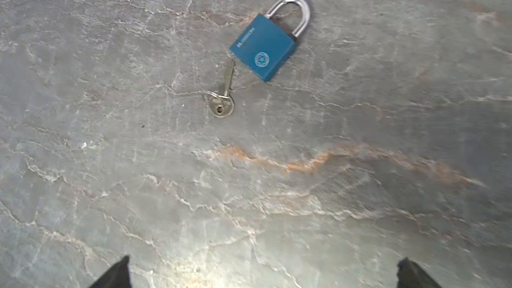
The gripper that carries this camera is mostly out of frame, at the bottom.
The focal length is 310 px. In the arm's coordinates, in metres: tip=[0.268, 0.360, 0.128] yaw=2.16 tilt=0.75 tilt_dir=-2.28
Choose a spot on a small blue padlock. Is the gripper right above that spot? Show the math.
Small blue padlock: at (263, 46)
Going straight down, the gripper lands at: (304, 229)
Gap right in the picture: about -0.022 m
Gap up in the picture: about 0.118 m
Picture right, in the arm's axes = (cos(yaw), sin(yaw)) = (cos(2.16), sin(2.16)) = (-0.556, 0.831)
Picture up, in the arm's axes = (-sin(yaw), cos(yaw)) = (-0.831, -0.556)
Move = gap right * picture right + gap up * picture up = -0.022 * (-0.556, 0.831) + 0.118 * (-0.831, -0.556) = (-0.086, -0.084) m
New position = tip + move = (0.268, 0.360) + (-0.086, -0.084) = (0.182, 0.276) m
Length of the move = sqrt((-0.086)^2 + (-0.084)^2) = 0.120 m
Lined up (within 0.02 m)? 0.120 >= 0.02, so no
